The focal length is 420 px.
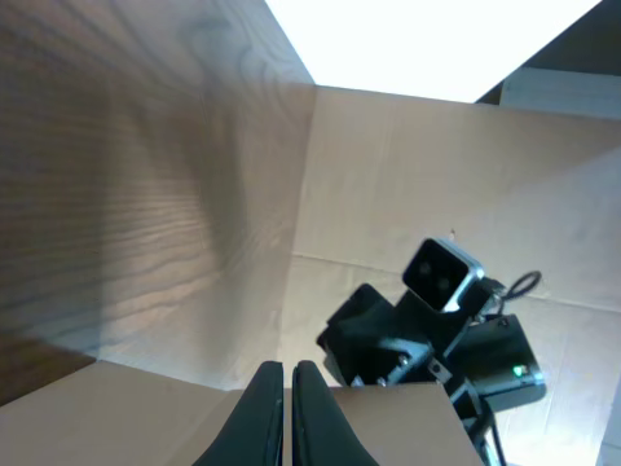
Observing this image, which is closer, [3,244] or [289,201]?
[3,244]

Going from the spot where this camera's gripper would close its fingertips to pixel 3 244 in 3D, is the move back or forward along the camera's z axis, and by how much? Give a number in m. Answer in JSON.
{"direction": "forward", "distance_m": 0.101}

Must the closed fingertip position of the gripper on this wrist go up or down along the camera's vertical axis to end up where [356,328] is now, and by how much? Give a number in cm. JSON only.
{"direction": "down", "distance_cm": 2.8}

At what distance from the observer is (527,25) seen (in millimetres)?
534

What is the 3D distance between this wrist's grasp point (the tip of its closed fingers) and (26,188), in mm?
184

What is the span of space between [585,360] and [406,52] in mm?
758

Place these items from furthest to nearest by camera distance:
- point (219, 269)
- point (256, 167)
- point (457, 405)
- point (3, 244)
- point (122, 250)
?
point (256, 167), point (219, 269), point (457, 405), point (122, 250), point (3, 244)

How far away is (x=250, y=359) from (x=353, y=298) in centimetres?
54.1

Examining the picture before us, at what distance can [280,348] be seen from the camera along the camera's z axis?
1027 millimetres

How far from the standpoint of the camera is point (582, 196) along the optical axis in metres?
0.910

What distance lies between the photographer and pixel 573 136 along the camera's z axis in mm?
902

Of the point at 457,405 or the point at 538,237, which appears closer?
the point at 457,405

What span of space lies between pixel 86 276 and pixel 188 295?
18.8 centimetres

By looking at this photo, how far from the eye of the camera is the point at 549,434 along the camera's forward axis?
957 mm

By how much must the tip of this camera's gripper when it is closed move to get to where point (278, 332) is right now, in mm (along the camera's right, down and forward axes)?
(-72, 206, 923)

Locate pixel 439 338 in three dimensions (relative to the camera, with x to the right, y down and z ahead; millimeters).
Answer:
(95, 79, 319)

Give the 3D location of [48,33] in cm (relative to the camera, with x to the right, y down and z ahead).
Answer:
(-13.1, -10.0, 20.1)

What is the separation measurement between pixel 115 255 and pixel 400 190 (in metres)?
0.749

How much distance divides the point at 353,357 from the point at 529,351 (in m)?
0.166

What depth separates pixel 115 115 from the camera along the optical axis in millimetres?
267

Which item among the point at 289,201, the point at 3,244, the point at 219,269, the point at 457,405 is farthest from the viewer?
the point at 289,201

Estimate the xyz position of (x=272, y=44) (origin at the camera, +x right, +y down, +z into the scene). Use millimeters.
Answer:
(-55, -266, 591)

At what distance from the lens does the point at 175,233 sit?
1.276 ft

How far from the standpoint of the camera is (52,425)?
0.195 meters

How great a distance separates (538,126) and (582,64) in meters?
1.141

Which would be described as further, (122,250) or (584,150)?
(584,150)

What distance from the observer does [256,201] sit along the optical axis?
25.52 inches
